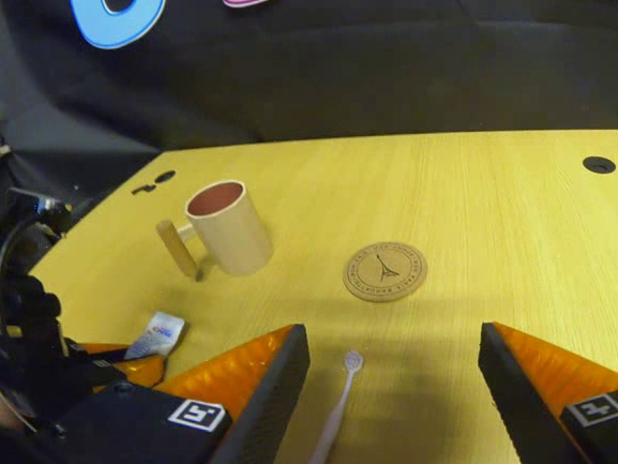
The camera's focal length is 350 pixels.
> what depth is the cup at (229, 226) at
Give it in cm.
35.7 centimetres
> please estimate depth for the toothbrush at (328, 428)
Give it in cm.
23.1 centimetres
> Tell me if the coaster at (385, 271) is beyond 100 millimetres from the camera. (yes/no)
Yes
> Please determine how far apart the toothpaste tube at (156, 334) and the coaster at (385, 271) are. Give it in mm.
263 millimetres
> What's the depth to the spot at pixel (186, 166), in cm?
71.5 centimetres
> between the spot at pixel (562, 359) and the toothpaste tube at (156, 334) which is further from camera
The toothpaste tube at (156, 334)
